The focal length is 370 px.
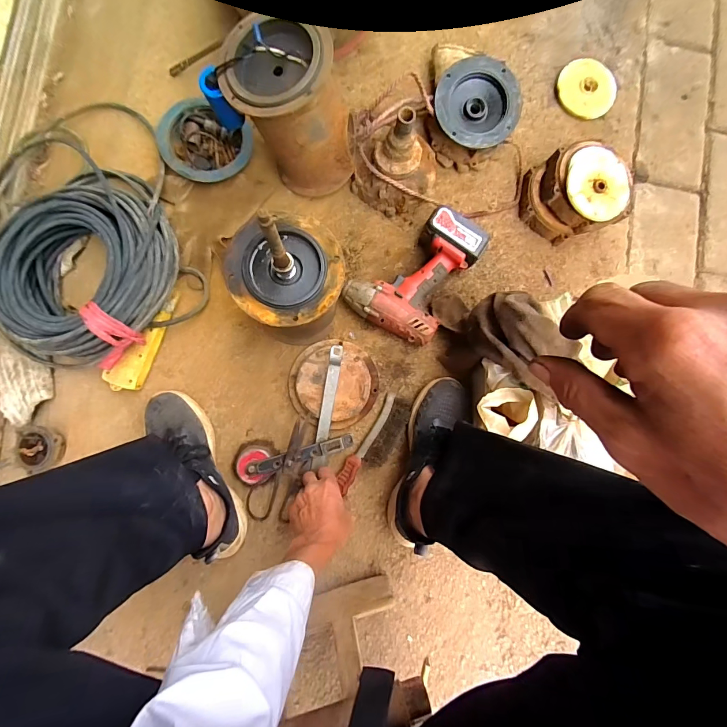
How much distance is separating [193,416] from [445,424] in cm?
40.7

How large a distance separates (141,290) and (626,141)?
0.948 meters

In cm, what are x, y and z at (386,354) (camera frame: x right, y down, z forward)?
(4.2, -1.6, 67.1)

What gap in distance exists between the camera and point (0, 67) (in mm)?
722

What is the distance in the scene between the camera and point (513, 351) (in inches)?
20.19

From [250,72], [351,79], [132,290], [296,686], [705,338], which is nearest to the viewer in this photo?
[705,338]

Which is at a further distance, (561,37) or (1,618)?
(561,37)

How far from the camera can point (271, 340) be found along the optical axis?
0.659 metres

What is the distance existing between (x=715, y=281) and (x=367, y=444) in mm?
776

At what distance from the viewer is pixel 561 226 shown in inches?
26.65

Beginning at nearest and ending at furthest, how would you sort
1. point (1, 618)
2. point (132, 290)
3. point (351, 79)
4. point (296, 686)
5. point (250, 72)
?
1. point (1, 618)
2. point (250, 72)
3. point (132, 290)
4. point (296, 686)
5. point (351, 79)

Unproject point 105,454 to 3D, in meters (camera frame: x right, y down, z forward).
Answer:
(-0.295, 0.104, 0.427)

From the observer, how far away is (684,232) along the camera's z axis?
760 mm

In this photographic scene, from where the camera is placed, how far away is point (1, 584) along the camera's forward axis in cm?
23.7

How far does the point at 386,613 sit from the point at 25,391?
706 mm

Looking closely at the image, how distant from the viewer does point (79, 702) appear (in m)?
0.251

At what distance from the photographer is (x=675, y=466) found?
13.7 cm

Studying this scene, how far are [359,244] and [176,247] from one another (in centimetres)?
30.8

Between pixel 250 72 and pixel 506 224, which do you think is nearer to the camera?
pixel 250 72

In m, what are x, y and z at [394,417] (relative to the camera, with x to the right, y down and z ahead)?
(0.053, 0.092, 0.638)

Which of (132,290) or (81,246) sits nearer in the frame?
(132,290)

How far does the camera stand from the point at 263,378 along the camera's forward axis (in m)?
0.654

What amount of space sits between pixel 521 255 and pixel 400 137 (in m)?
0.308
